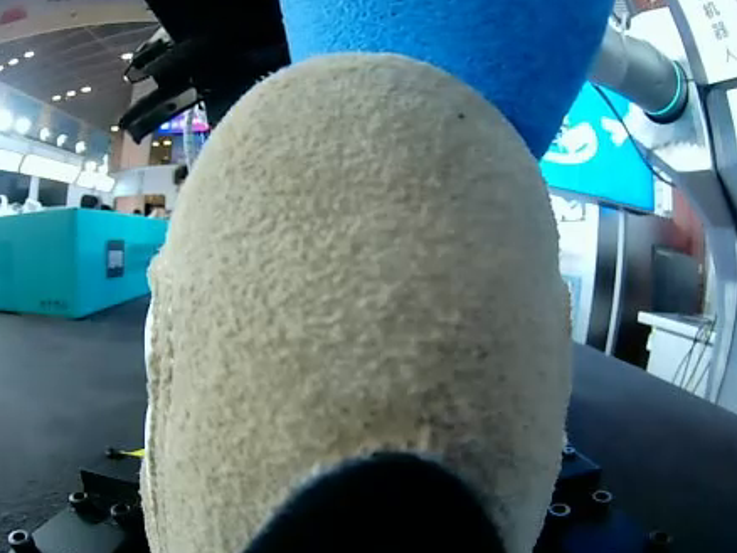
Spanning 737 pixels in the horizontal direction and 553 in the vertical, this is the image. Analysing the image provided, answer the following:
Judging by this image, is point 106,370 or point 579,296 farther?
point 579,296

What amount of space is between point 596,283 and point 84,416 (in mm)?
2187

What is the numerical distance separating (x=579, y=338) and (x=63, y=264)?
7.622 feet

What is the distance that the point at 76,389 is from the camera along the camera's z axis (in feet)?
0.555

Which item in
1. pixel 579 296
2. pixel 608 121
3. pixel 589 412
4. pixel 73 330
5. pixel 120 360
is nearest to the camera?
pixel 589 412

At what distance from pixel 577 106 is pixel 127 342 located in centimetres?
193.7

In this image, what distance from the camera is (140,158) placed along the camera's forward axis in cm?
430.0

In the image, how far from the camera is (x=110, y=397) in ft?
0.564

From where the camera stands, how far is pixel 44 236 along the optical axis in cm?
30.6

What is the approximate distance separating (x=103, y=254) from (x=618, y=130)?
6.815 feet

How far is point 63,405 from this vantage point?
14.5cm

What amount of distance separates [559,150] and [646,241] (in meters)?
0.852

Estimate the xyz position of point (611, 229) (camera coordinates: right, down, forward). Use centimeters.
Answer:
(140.5, -29.2, 169.8)

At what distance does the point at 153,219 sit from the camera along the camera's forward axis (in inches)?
21.98

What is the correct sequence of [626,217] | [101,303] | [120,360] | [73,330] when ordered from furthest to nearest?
1. [626,217]
2. [101,303]
3. [73,330]
4. [120,360]

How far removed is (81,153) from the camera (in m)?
4.162

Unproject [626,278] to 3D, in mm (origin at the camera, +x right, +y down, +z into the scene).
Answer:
(1488, -17, 1656)

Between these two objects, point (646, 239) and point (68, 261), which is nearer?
point (68, 261)

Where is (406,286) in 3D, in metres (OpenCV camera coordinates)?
(0.006, 0.002, 0.056)

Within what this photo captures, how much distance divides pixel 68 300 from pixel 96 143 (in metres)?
5.947

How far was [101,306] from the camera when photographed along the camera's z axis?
0.387m

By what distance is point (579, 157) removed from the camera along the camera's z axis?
1.429 meters

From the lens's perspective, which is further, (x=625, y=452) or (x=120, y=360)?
(x=120, y=360)
